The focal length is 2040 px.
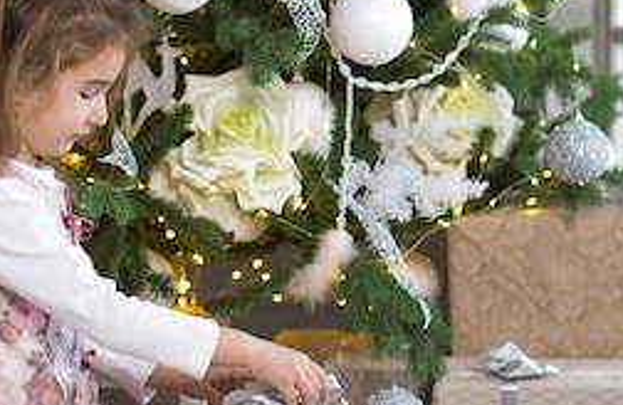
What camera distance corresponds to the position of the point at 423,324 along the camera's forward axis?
11.0 feet

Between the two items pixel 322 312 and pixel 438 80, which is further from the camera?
pixel 322 312

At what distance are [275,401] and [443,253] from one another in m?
1.38

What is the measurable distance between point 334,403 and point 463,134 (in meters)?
0.67

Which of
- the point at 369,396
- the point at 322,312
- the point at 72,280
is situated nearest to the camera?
the point at 72,280

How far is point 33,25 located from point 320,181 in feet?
2.37

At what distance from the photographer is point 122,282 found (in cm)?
348

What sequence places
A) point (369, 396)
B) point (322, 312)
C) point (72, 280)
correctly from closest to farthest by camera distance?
point (72, 280), point (369, 396), point (322, 312)

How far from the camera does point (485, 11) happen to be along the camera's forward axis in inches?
143

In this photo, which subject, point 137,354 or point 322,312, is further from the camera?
point 322,312

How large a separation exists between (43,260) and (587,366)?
3.55ft

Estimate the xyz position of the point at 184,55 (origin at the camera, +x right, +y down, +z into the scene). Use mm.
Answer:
(-223, -258, 3570)

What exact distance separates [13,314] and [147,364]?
28 centimetres

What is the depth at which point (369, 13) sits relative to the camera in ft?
11.0

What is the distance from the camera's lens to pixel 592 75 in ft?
12.6

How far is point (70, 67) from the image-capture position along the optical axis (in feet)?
9.68

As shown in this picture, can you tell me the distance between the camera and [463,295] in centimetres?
366

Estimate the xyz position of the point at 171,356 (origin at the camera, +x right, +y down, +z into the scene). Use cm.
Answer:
(-20, 22, 293)

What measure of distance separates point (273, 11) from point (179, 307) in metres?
0.55

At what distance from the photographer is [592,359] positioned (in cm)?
364

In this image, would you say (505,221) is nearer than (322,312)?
Yes

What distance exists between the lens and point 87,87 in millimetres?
2979

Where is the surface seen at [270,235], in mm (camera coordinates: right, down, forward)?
(-72, 59, 3612)
